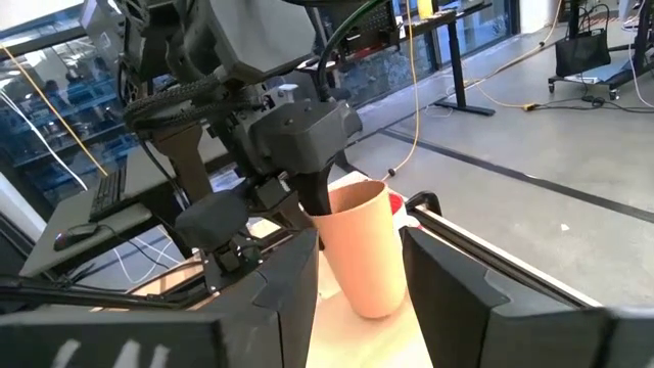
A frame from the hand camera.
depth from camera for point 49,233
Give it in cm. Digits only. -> 113.9
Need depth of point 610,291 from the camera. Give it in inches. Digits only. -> 53.3
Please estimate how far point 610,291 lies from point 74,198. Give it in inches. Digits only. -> 90.7
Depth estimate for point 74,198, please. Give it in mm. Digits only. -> 1426
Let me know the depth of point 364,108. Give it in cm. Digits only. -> 455.9
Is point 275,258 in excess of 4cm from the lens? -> Yes.
